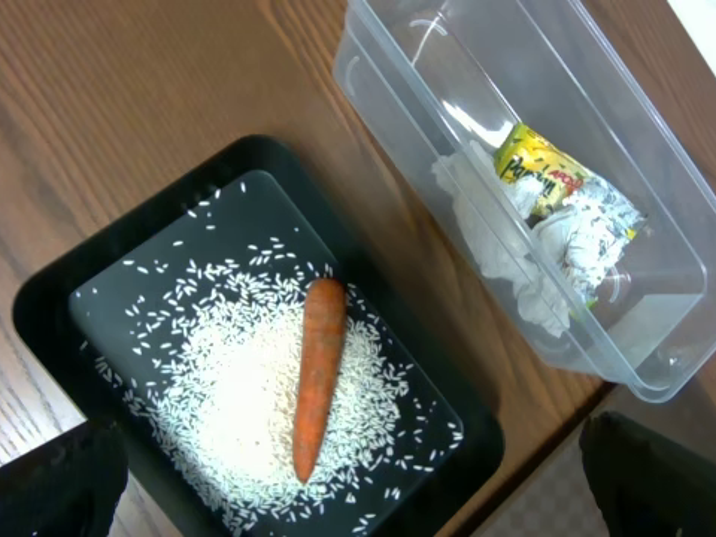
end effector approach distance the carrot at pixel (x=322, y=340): 19 centimetres
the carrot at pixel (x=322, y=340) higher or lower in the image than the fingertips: higher
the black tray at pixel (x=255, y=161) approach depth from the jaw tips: 26 centimetres
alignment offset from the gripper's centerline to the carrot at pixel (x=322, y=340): 2 centimetres to the left, then 11 centimetres down
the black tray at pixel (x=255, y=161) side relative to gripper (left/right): left
